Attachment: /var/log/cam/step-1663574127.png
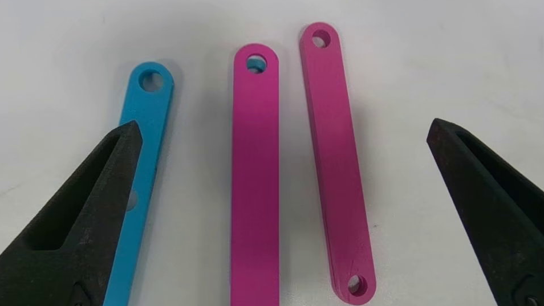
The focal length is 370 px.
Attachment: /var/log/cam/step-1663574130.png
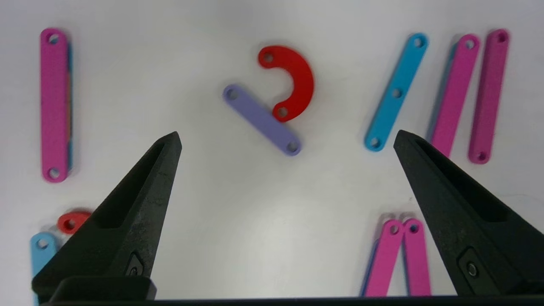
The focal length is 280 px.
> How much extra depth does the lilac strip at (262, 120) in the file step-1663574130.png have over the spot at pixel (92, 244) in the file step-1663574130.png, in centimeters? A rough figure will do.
Behind the spot at pixel (92, 244) in the file step-1663574130.png, at a greater camera distance, sits the lilac strip at (262, 120) in the file step-1663574130.png, by 18 centimeters.
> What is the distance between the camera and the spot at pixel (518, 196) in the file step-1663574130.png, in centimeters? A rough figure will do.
The camera's distance to the spot at pixel (518, 196) in the file step-1663574130.png comes out to 27 centimeters.
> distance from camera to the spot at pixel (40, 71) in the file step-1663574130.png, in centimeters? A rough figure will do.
The distance between the lens and the spot at pixel (40, 71) in the file step-1663574130.png is 24 centimeters.
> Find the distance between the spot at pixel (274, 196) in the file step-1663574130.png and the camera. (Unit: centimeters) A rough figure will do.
The camera sees the spot at pixel (274, 196) in the file step-1663574130.png at a depth of 26 centimeters.
